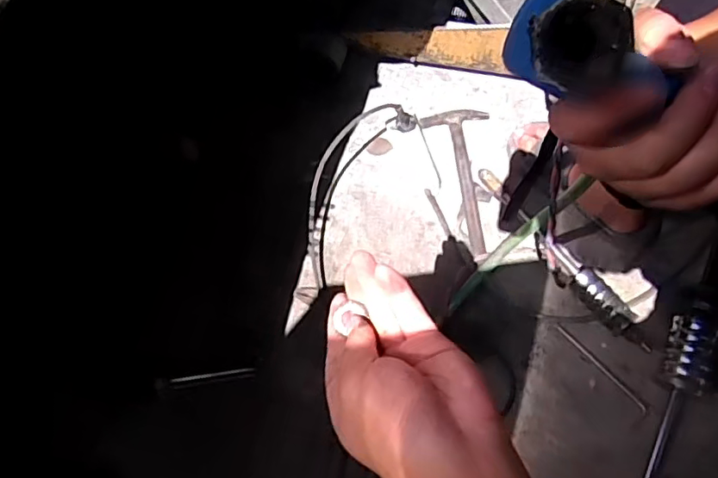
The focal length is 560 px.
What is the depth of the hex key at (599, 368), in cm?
83.7
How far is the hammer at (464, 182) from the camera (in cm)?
96.6
